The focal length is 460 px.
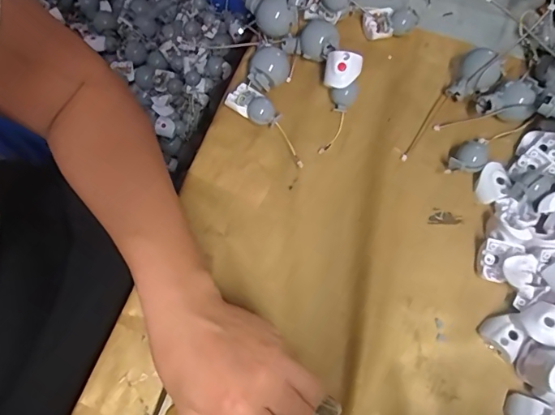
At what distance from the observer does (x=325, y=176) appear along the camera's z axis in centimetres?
40.4

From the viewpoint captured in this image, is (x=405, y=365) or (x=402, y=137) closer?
(x=405, y=365)

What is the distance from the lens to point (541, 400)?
0.32 metres

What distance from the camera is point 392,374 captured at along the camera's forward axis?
0.34m

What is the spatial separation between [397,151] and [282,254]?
13.9 centimetres

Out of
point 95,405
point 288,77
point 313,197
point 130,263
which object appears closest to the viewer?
point 130,263

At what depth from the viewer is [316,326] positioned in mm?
361

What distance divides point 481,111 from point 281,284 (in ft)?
0.77

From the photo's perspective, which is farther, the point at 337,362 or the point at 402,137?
the point at 402,137

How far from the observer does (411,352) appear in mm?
349

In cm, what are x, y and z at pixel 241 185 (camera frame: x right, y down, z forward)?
(-3.2, -2.0, 40.6)

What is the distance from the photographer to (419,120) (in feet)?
1.40

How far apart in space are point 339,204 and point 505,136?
16.7 centimetres

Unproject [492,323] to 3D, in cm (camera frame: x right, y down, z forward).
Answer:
(16.3, 8.8, 34.9)

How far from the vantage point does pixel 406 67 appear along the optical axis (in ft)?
1.49

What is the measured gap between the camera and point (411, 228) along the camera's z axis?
0.39m

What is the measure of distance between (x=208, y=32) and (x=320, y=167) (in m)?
0.55

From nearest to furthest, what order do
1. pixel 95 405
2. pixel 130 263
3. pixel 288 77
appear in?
pixel 130 263 → pixel 95 405 → pixel 288 77

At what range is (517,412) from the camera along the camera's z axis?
0.33 metres

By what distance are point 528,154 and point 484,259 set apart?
0.11 meters

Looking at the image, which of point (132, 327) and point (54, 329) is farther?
point (54, 329)

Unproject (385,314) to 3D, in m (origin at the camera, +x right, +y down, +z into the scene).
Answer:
(0.085, 0.084, 0.361)

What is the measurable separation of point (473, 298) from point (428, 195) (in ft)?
0.30
